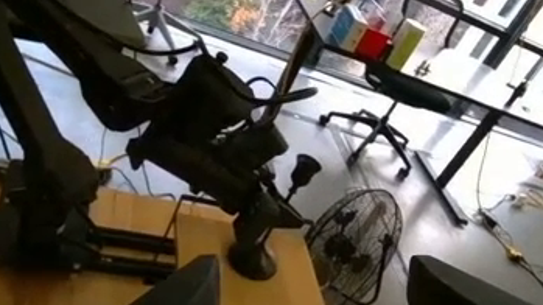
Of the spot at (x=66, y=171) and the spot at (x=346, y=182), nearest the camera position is the spot at (x=66, y=171).
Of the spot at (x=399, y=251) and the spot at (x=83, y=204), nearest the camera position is the spot at (x=83, y=204).
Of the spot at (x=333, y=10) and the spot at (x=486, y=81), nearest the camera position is the spot at (x=333, y=10).
